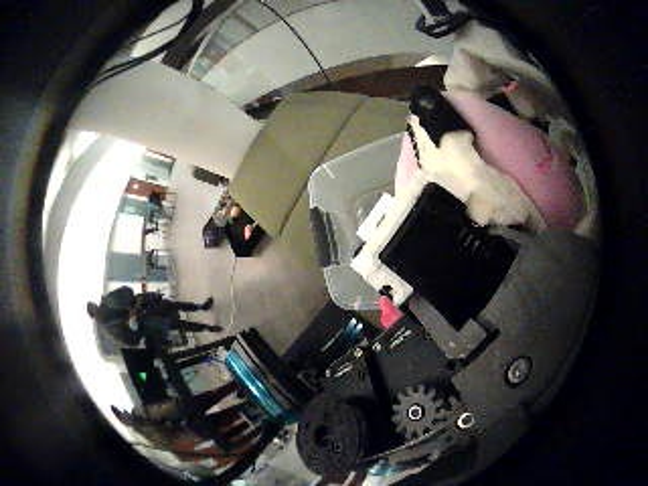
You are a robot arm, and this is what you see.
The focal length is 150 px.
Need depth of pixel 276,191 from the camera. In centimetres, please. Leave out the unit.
65.3

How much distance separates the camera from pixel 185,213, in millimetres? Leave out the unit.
2761

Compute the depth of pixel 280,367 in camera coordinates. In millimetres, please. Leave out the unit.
260

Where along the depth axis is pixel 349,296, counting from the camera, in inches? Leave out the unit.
11.7

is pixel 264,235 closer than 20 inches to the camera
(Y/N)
N

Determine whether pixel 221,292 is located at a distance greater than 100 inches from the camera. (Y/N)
N

